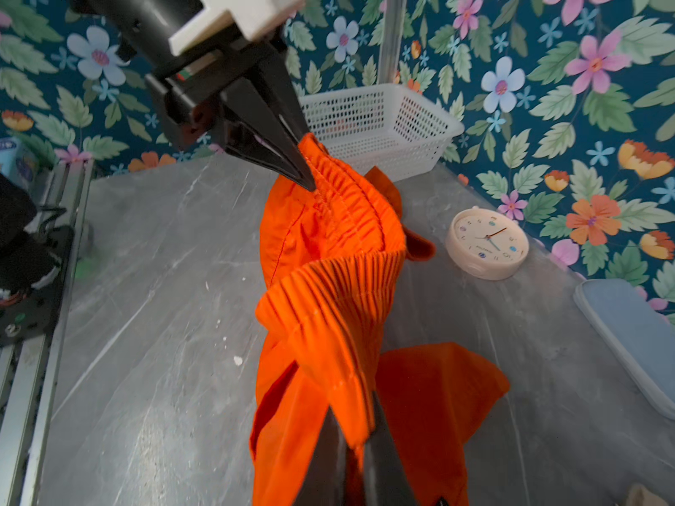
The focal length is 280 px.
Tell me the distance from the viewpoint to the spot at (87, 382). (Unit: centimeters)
34.6cm.
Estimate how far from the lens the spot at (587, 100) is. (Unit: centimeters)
39.3cm.
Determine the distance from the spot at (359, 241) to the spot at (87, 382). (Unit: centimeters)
37.6cm.
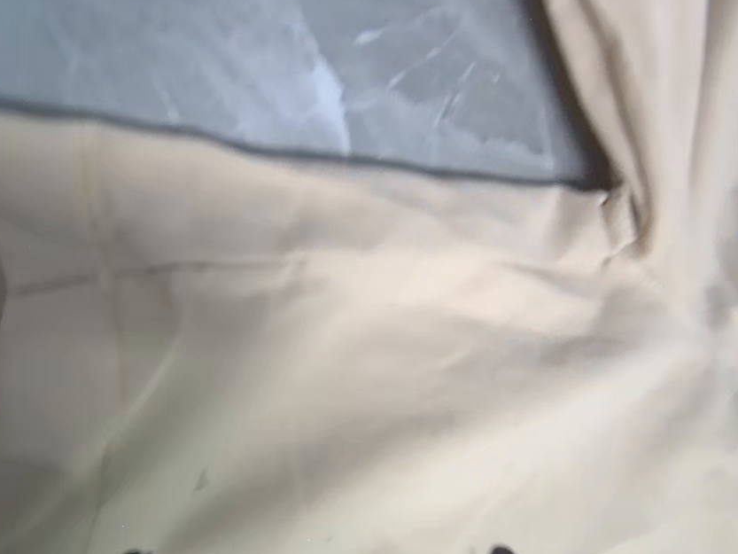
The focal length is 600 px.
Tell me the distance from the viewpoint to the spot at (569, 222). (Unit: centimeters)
21.7cm.
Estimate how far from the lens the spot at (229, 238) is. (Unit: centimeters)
14.6cm.
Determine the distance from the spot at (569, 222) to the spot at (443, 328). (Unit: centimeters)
7.1cm.
